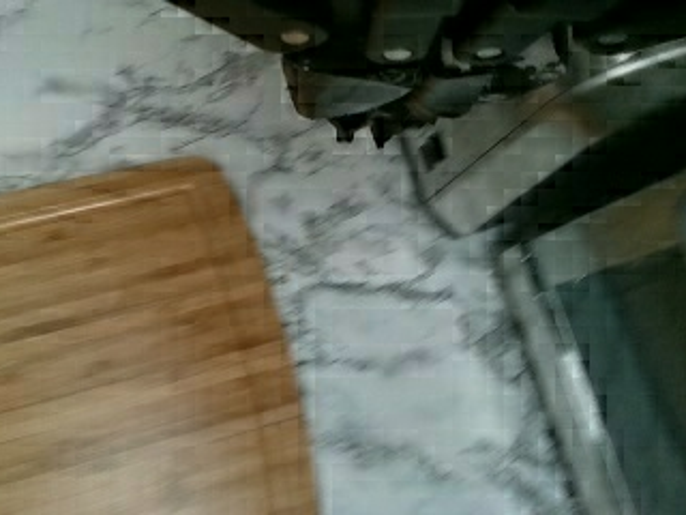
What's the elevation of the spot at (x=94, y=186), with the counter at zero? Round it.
2 cm
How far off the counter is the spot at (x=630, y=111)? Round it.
17 cm
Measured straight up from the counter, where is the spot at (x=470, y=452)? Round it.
0 cm
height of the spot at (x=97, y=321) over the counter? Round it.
2 cm
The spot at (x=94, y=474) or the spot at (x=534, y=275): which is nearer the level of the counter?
the spot at (x=94, y=474)
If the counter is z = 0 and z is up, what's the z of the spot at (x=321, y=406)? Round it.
0 cm
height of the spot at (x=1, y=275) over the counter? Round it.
2 cm
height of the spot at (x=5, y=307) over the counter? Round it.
2 cm
